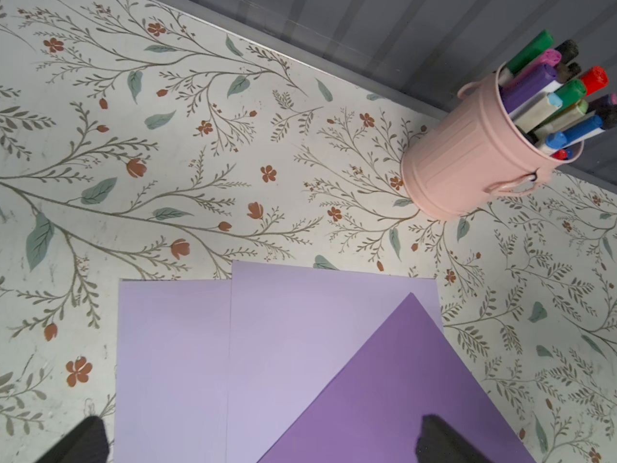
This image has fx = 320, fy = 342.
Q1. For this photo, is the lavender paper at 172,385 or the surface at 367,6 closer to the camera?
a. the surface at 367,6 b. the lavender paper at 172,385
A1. b

